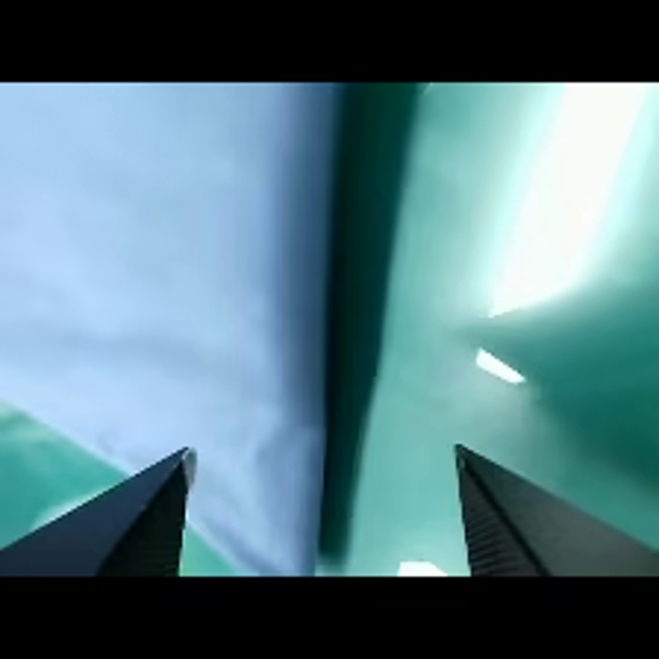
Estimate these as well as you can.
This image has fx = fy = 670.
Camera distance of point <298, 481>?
around 21.9 cm
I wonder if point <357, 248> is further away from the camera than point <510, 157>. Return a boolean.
true
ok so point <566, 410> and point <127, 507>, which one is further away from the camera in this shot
point <566, 410>
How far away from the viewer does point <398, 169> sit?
around 16.6 cm
